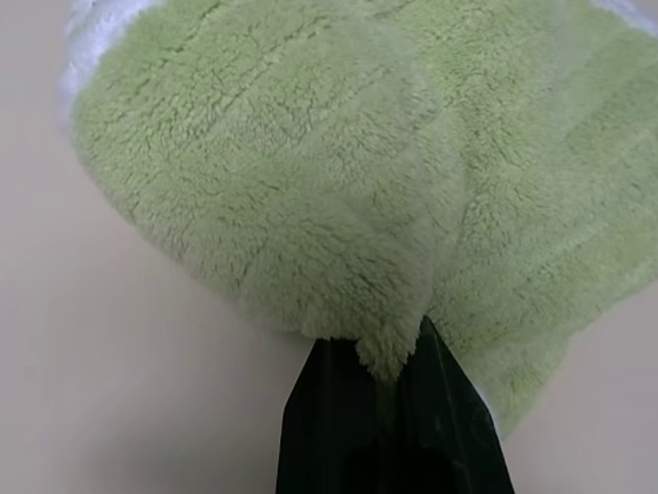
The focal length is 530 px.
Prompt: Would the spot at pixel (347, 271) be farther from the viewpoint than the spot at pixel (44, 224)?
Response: No

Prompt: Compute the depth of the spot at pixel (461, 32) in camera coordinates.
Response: 152 mm.

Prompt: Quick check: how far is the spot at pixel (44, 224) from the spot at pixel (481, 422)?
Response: 126 mm or so.

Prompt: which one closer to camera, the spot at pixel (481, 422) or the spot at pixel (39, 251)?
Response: The spot at pixel (481, 422) is closer.

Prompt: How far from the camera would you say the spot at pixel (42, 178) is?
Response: It's roughly 151 mm from the lens.

